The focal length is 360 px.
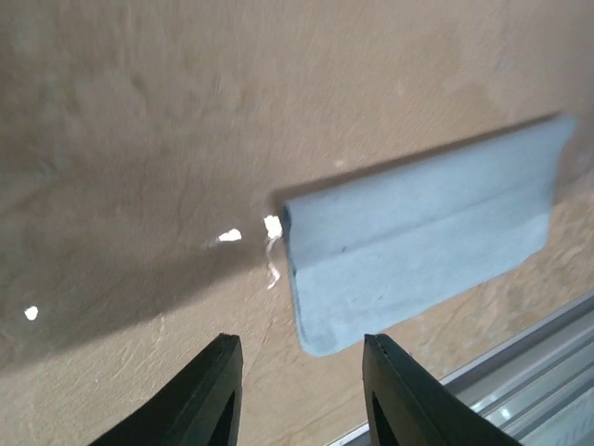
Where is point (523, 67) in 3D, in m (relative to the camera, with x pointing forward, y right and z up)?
(0.140, 0.088, 0.061)

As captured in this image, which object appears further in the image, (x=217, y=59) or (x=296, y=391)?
(x=296, y=391)

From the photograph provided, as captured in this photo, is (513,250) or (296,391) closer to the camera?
(296,391)

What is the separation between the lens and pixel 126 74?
0.09 metres

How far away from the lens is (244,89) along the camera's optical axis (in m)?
0.10

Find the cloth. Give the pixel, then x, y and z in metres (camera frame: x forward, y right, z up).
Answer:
[428,232], at (0.145, 0.052, -0.003)

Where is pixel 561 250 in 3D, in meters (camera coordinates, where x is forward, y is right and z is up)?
(0.198, 0.145, -0.014)

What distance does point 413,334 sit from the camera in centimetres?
16.5

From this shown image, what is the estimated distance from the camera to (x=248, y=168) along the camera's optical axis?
0.10 m

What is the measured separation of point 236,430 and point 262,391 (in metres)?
0.04

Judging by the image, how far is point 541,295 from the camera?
205mm

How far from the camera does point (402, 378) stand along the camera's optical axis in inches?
2.69

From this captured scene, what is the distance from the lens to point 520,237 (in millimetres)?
176

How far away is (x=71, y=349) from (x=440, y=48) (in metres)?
0.15

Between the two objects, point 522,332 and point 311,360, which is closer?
point 311,360

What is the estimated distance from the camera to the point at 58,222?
89 mm

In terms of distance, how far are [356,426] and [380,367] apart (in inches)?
4.29

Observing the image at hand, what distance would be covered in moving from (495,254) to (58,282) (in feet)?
0.57
